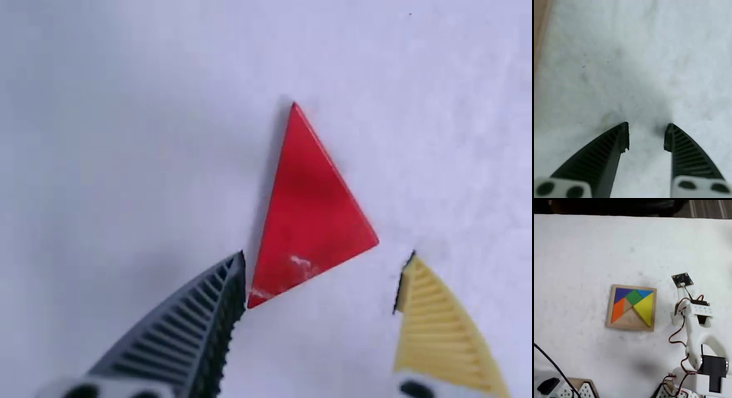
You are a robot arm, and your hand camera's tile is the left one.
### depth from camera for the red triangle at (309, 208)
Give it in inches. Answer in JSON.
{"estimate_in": 6.3}

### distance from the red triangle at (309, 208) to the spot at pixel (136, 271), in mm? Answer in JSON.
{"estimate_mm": 94}

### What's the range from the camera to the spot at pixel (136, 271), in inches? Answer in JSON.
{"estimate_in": 7.4}

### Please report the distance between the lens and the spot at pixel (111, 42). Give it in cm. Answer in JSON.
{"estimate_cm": 16.2}

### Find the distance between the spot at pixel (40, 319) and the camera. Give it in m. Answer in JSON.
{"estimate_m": 0.205}

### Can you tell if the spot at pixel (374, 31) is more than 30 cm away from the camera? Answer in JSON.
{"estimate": false}

